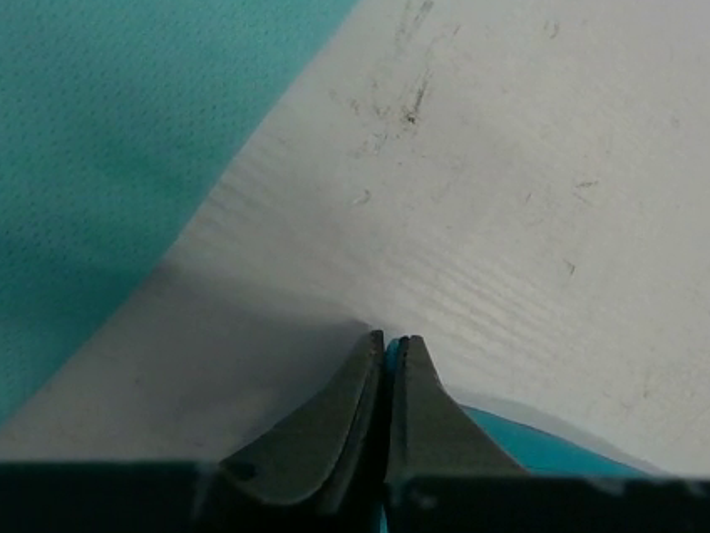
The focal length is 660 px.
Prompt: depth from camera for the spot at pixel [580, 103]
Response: 17.3 centimeters

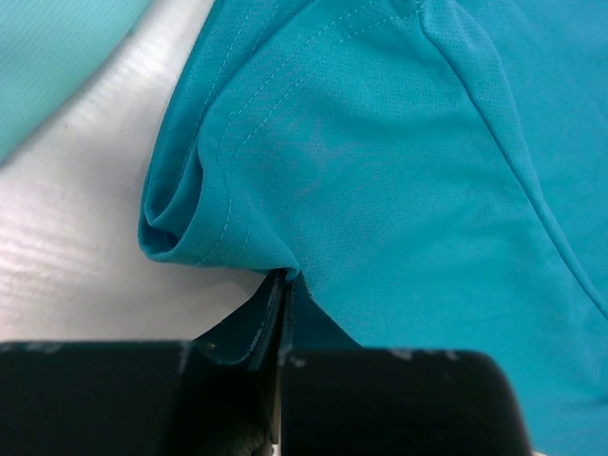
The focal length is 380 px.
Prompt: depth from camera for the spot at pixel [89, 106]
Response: 11.7 centimeters

